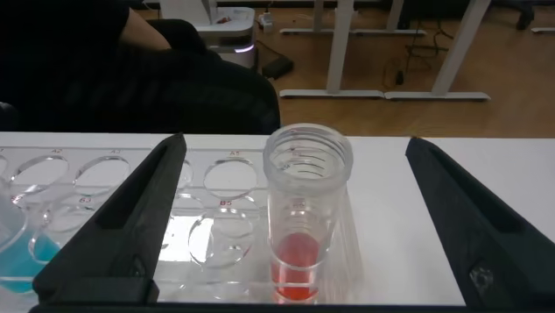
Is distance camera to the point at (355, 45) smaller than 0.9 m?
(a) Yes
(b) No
(b) No
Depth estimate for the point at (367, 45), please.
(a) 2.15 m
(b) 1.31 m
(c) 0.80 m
(a) 2.15 m
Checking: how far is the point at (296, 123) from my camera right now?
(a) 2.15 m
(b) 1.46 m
(b) 1.46 m
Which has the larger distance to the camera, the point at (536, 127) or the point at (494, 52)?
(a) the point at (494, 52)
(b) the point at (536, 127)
(a) the point at (494, 52)
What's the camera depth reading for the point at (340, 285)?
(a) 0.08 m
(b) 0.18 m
(b) 0.18 m
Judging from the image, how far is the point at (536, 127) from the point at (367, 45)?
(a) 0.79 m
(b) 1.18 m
(b) 1.18 m
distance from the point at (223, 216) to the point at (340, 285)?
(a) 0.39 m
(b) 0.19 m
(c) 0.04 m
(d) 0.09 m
(d) 0.09 m
